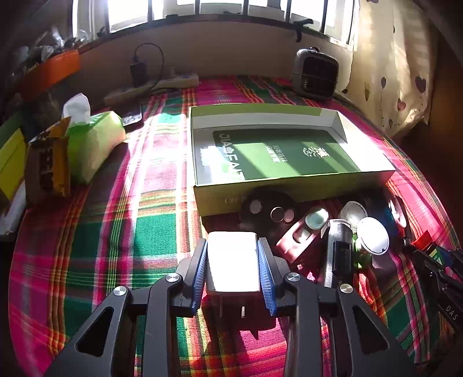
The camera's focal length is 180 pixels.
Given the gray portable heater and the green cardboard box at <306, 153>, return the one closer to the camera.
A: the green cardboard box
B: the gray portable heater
A

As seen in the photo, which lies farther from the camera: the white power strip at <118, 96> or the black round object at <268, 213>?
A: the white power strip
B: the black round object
A

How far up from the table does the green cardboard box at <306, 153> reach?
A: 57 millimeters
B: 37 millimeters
B

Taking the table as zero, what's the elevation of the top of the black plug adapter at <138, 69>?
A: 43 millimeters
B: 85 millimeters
B

